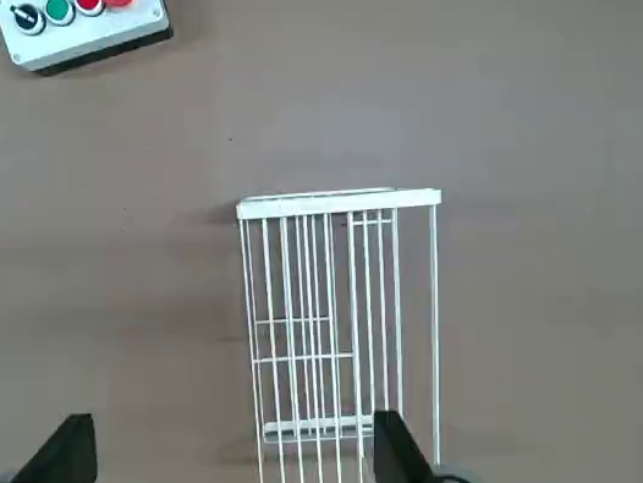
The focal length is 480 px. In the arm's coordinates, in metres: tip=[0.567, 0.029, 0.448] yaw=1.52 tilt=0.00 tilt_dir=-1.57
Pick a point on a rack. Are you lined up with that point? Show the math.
Rack: at (339, 203)
Going straight down, the gripper lands at: (260, 252)
Offset right in the picture: about 0.072 m
Offset up in the picture: about 0.063 m
Picture right, in the arm's axes = (cos(yaw), sin(yaw)) = (cos(1.52), sin(1.52)) = (0.051, 0.999)
Picture up, in the arm's axes = (-sin(yaw), cos(yaw)) = (-0.999, 0.051)
Move = offset right * picture right + offset up * picture up = 0.072 * (0.051, 0.999) + 0.063 * (-0.999, 0.051) = (-0.059, 0.075) m
Goal = tip + move = (0.567, 0.029) + (-0.059, 0.075) = (0.508, 0.104) m
Length of the move = sqrt((-0.059)^2 + 0.075^2) = 0.095 m
Lined up (within 0.02 m)? 0.095 >= 0.02, so no
